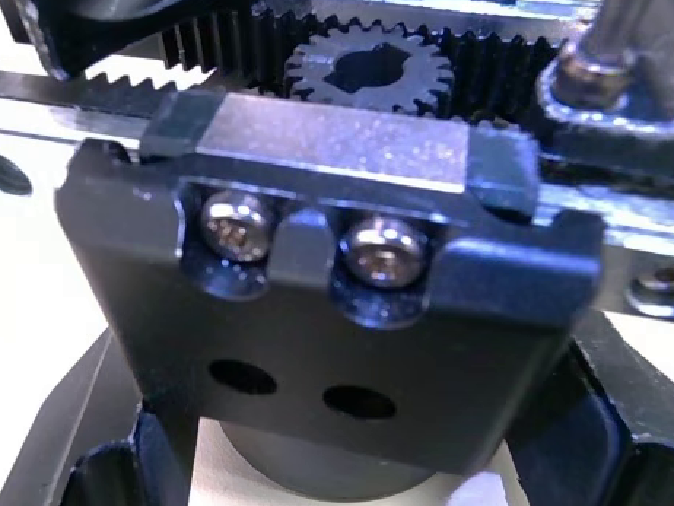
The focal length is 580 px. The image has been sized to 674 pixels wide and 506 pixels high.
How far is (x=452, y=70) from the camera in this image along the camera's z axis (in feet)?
0.205

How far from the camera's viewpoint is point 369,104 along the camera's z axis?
5.4 cm

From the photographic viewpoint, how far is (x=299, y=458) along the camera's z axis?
0.241ft

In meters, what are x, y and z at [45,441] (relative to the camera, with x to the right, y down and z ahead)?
(-0.031, 0.020, 0.058)

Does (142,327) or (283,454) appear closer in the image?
(142,327)

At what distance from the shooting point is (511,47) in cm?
6.1

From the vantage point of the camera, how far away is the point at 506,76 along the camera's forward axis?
0.205 feet

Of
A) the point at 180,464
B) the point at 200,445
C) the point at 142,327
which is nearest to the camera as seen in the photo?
the point at 142,327

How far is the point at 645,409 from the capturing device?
6.2 cm

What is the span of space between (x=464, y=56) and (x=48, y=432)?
60 millimetres

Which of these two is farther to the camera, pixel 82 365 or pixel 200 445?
pixel 200 445

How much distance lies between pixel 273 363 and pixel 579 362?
0.039 m

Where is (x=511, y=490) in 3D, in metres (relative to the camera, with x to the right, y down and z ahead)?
(0.026, 0.036, 0.088)

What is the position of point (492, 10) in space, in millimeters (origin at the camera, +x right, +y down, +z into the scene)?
(17, -27, 63)

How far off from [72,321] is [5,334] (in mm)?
12

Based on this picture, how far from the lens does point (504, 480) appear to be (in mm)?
90

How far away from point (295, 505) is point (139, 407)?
36 mm

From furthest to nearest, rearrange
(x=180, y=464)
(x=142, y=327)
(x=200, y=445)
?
(x=200, y=445) > (x=180, y=464) > (x=142, y=327)

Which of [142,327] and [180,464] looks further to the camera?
[180,464]

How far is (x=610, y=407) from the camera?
2.47 inches

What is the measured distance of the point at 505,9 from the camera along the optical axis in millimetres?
63

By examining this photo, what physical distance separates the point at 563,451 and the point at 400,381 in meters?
0.032
